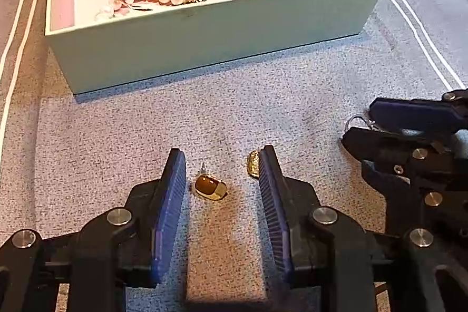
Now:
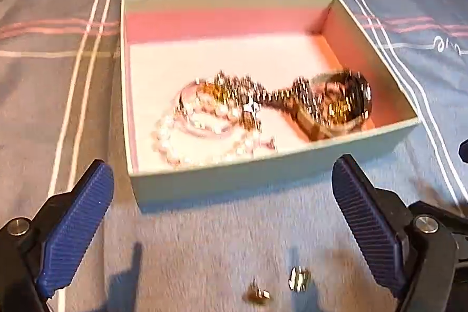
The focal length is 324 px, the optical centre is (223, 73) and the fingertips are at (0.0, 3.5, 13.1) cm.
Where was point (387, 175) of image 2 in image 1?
[360, 53]
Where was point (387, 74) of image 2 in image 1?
out of view
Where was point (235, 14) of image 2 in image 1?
out of view
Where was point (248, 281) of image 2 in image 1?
[195, 168]
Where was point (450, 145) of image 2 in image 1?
[432, 31]
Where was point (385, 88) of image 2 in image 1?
out of view
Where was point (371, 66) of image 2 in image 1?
out of view
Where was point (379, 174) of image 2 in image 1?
[348, 51]
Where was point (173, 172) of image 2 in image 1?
[94, 26]
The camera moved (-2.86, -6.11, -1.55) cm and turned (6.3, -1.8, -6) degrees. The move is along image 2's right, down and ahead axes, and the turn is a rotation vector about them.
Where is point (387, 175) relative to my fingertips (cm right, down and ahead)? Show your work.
Same point in image 1: (360, 53)
Lens distortion: too large to triangulate
Depth ≈ 22.2 cm
Right of the camera ≈ 12.9 cm
Down from the camera ≈ 8.0 cm
From the fingertips = (right, down, depth) - fingertips = (12.9, 8.0, 22.2) - (0.0, 3.5, 13.1) = (12.9, 4.5, 9.1) cm
If I closed now, would that point be between the fingertips? no
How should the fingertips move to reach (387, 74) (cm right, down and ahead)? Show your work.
Same point in image 1: out of view, so can't triangulate
Depth ≈ 23.4 cm
Right of the camera ≈ 13.1 cm
Down from the camera ≈ 0.1 cm
From the fingertips = (right, down, depth) - fingertips = (13.1, 0.1, 23.4) - (0.0, 3.5, 13.1) = (13.1, -3.4, 10.3) cm
If I closed now, would that point be between the fingertips? no
